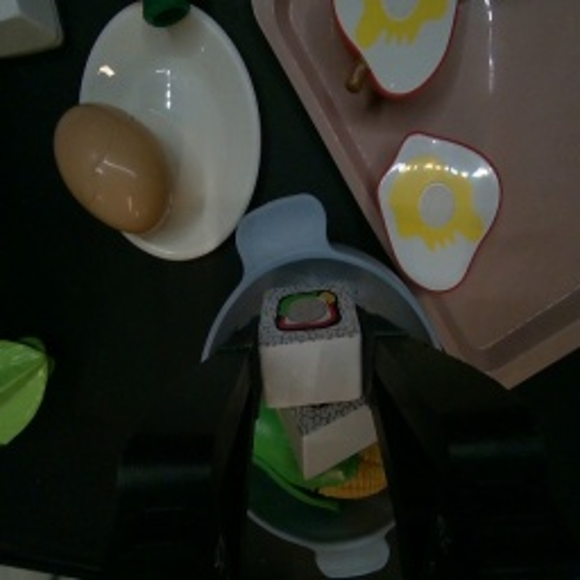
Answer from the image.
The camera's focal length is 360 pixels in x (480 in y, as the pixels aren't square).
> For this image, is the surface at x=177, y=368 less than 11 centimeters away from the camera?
no
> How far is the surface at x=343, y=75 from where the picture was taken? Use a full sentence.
Measured from the camera, the surface at x=343, y=75 is 20.2 centimeters away.
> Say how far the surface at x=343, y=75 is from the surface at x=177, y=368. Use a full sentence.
The segment joining the surface at x=343, y=75 and the surface at x=177, y=368 has a length of 19.2 centimeters.
